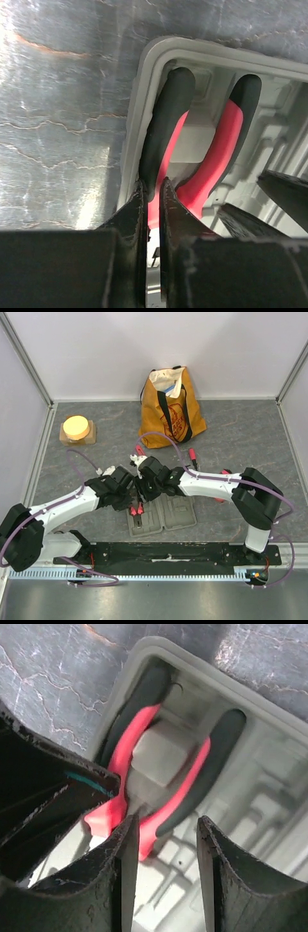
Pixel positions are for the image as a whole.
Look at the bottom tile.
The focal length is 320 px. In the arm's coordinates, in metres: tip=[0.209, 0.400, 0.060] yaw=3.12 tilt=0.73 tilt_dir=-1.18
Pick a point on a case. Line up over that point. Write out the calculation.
Case: at (293, 792)
Going straight down, the gripper lands at: (181, 808)
Gap right in the picture ~ 0.057 m
Gap up in the picture ~ 0.008 m
Picture right, in the arm's axes = (cos(yaw), sin(yaw)) = (cos(3.12), sin(3.12)) = (-1.000, 0.022)
Picture up, in the arm's axes = (-sin(yaw), cos(yaw)) = (-0.022, -1.000)
Move = gap right * picture right + gap up * picture up = 0.057 * (-1.000, 0.022) + 0.008 * (-0.022, -1.000) = (-0.057, -0.007) m
Goal = tip + move = (0.209, 0.400) + (-0.057, -0.007) = (0.152, 0.393) m
Distance to move = sqrt((-0.057)**2 + (-0.007)**2) = 0.057 m
Lined up to begin with (within 0.02 m)? 0.057 >= 0.02, so no
